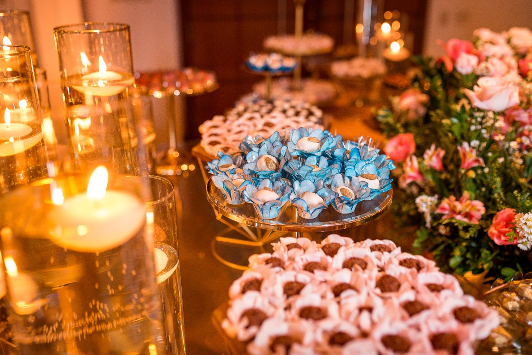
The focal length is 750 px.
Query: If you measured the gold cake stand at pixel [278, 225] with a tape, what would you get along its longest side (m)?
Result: Approximately 0.208 m
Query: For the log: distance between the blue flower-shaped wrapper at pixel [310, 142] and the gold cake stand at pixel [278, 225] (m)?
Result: Approximately 0.131 m
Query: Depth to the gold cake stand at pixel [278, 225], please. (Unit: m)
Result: Approximately 0.858 m
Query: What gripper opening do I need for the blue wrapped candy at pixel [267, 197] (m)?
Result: Approximately 0.053 m
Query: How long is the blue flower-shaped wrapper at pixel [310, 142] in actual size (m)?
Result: Approximately 0.068 m
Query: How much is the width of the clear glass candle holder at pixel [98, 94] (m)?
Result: Approximately 0.093 m
